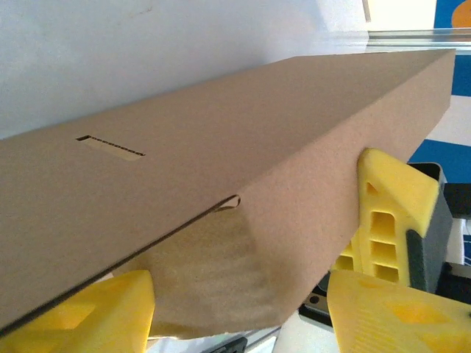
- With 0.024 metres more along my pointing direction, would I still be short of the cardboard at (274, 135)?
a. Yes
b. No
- a.
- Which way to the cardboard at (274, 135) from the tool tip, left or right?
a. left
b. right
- b.
